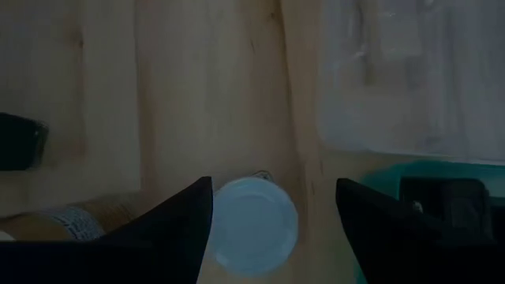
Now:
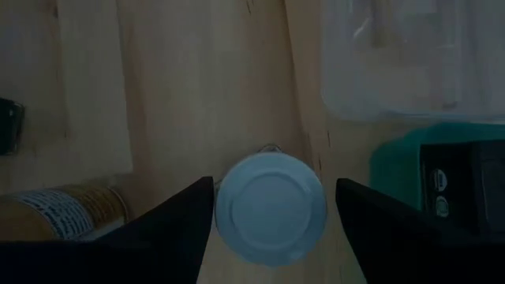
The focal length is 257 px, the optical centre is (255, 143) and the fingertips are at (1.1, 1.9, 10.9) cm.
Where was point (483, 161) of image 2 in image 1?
[454, 197]
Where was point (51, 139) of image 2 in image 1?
[69, 158]
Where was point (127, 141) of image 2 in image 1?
[137, 162]
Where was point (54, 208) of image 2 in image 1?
[76, 224]
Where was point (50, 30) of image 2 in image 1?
[75, 57]
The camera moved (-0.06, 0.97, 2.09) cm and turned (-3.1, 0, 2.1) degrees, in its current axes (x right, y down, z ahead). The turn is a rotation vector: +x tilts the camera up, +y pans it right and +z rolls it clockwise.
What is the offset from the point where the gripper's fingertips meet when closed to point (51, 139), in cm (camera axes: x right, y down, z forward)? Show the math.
Same point in image 1: (69, 158)
Lens distortion: small
Corrected for the turn = (69, 158) rotated by (3.1, 0, -2.1) degrees = (70, 151)
Parallax in x = 70 - 51 = 19 px
Pixels from centre = 70 - 255 = -185 px
Depth = (focal length × move right - pixels from centre × move ahead) / parallax = (257 × (-0.06) - (-185) × 2.09) / 19 = (-15.42 - (-386.65)) / 19 = 371.23 / 19 = 19.5 cm
Right of the camera = (x - centre x) × depth / focal length = (51 - 255) × 19.5 / 257 = -15.5 cm
Down from the camera = (y - centre y) × depth / focal length = (139 - 143) × 19.5 / 257 = -0.3 cm
Offset = (right, down, depth) - fingertips = (-15.5, -0.3, 19.5) - (1.1, 1.9, 10.9) = (-16.6, -2.2, 8.6) cm
Between the fingers? no
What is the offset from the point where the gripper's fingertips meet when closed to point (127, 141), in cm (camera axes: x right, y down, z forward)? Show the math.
Same point in image 1: (137, 162)
Lens distortion: small
Corrected for the turn = (137, 162) rotated by (3.1, 0, -2.1) degrees = (138, 152)
Parallax in x = 138 - 127 = 11 px
Pixels from centre = 138 - 255 = -117 px
Depth = (focal length × move right - pixels from centre × move ahead) / parallax = (257 × (-0.06) - (-117) × 2.09) / 11 = (-15.42 - (-244.53)) / 11 = 229.11 / 11 = 20.8 cm
Right of the camera = (x - centre x) × depth / focal length = (127 - 255) × 20.8 / 257 = -10.4 cm
Down from the camera = (y - centre y) × depth / focal length = (141 - 143) × 20.8 / 257 = -0.2 cm
Offset = (right, down, depth) - fingertips = (-10.4, -0.2, 20.8) - (1.1, 1.9, 10.9) = (-11.5, -2.1, 9.9) cm
Between the fingers? no
